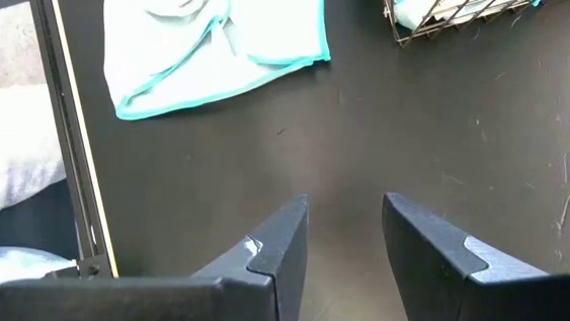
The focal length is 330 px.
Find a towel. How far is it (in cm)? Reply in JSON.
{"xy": [248, 30], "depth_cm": 27.3}
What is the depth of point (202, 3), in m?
0.271
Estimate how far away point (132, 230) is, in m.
0.279
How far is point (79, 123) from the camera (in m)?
0.293
